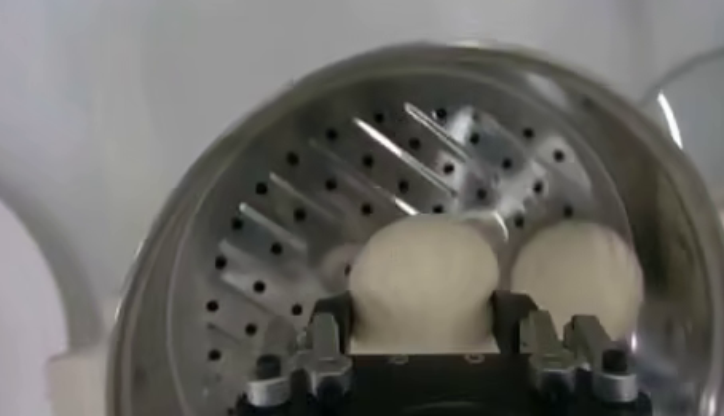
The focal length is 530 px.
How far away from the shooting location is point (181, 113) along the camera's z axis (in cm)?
42.3

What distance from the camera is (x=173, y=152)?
0.426 m

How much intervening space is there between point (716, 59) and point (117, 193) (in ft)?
1.780

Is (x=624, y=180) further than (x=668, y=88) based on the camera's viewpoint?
No

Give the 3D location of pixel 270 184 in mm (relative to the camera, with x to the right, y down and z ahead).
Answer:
(-49, -13, 287)

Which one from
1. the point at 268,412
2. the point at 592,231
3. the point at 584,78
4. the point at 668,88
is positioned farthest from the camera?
the point at 668,88

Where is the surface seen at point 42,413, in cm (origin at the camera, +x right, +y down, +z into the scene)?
(-24.2, 15.6, 42.2)

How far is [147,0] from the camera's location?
16.11 inches

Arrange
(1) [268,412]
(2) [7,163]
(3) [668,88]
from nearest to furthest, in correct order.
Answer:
(1) [268,412] < (2) [7,163] < (3) [668,88]

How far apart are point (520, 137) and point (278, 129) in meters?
0.137

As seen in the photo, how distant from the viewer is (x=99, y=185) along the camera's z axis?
42.3 centimetres

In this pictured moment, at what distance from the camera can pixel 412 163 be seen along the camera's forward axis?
294mm

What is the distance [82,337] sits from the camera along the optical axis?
0.436m

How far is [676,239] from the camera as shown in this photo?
27.0cm

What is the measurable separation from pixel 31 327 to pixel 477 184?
1.150ft

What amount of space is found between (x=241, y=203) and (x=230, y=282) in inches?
1.77

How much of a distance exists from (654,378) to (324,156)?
0.229 metres

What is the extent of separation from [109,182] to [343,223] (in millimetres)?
229

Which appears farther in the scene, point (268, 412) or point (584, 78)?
point (584, 78)

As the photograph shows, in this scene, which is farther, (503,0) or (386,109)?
(503,0)

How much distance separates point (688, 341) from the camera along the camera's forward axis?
0.900ft

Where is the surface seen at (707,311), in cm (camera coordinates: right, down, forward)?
(17.9, 5.4, 26.0)

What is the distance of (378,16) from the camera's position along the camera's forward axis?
43.2cm
